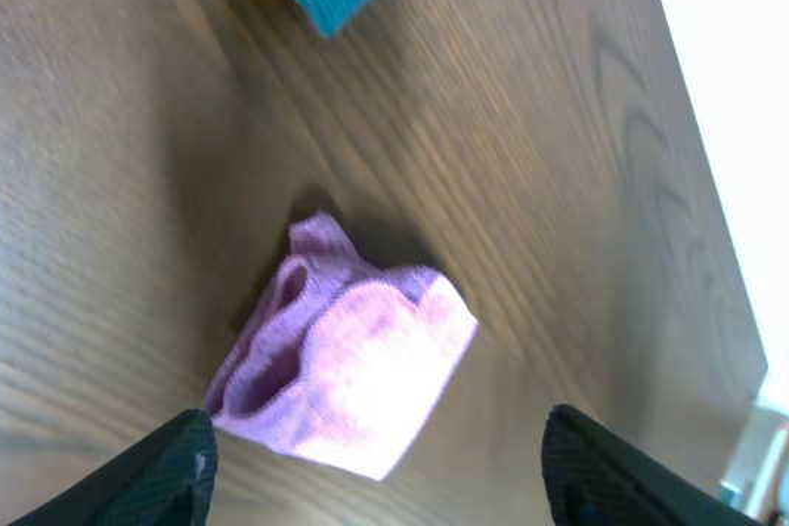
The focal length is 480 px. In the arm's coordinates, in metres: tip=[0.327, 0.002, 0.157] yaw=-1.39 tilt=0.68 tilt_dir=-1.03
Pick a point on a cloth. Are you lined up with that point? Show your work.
Cloth: at (328, 383)
Going straight down, the gripper lands at: (153, 267)
Error right in the image ≈ 0.067 m
Error up in the image ≈ -0.061 m
Image right, in the arm's axes = (cos(yaw), sin(yaw)) = (cos(-1.39), sin(-1.39)) = (0.180, -0.984)
Image up, in the arm's axes = (-sin(yaw), cos(yaw)) = (0.984, 0.180)
Move = error right × image right + error up × image up = 0.067 × (0.180, -0.984) + (-0.061) × (0.984, 0.180) = (-0.048, -0.077) m
Target = tip + move = (0.327, 0.002) + (-0.048, -0.077) = (0.279, -0.075) m
Distance to move = √((-0.048)² + (-0.077)²) = 0.091 m
Lined up (within 0.02 m)? 0.091 ≥ 0.02, so no
